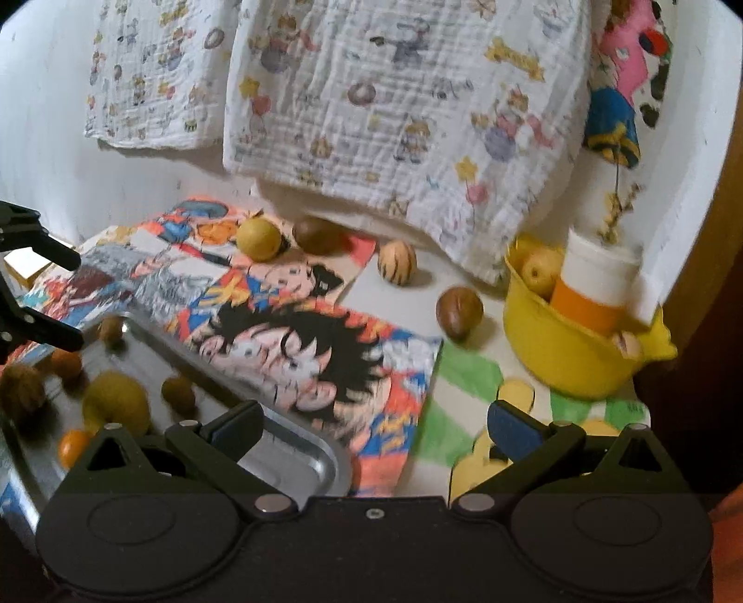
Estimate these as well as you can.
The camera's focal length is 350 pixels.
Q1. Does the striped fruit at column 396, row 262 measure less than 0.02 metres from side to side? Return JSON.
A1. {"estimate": false}

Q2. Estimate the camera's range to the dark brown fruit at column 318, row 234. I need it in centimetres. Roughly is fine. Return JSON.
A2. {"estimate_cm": 45}

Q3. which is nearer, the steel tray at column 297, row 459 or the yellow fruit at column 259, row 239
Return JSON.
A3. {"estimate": "steel tray"}

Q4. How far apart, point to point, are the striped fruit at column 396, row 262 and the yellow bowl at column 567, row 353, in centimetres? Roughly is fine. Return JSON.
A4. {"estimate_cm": 23}

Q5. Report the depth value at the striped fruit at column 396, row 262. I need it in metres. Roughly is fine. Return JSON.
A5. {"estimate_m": 0.42}

